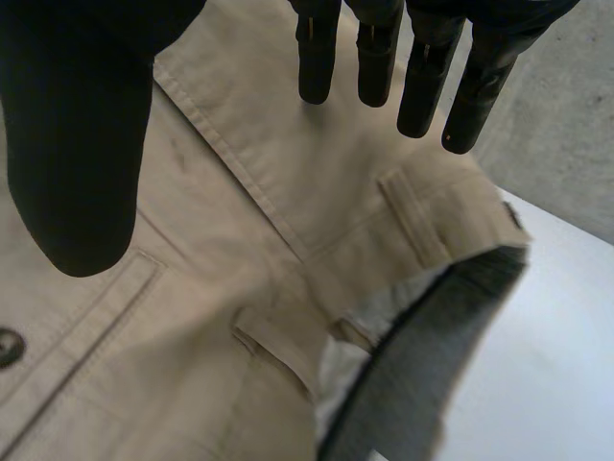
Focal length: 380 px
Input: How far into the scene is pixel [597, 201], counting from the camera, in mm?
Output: The camera is 493 mm from pixel [597, 201].
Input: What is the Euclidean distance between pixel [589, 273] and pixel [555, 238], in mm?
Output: Roughly 65 mm in a straight line.
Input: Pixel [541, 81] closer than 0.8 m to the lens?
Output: Yes.
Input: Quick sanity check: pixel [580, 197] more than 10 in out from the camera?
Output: Yes.
